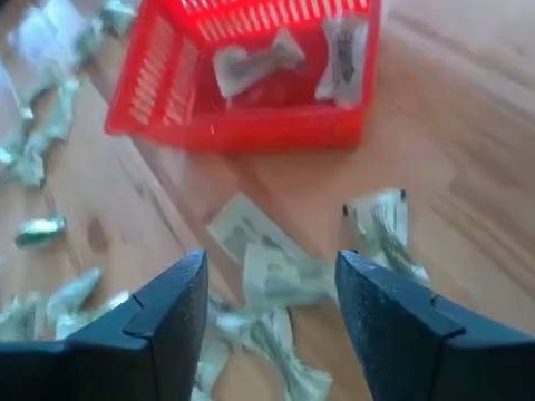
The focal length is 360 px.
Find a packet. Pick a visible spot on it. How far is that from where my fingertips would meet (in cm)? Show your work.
Where the fingertips would meet: at (278, 263), depth ≈ 10.9 cm
Packet: at (242, 68), depth ≈ 24.1 cm
Ahead = object depth − fingertip depth = 24.1 − 10.9 = 13.2 cm
Right of the fingertips ≈ -1.1 cm
Down from the fingertips ≈ -10.7 cm
Straight-line distance = √(ahead² + right² + down²) = √(13.2² + (-1.1)² + (-10.7)²) = 17.0 cm
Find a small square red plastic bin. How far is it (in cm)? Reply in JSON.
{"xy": [171, 109], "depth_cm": 24.1}
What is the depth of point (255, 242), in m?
0.21
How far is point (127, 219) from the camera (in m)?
0.26
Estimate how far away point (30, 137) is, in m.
0.36
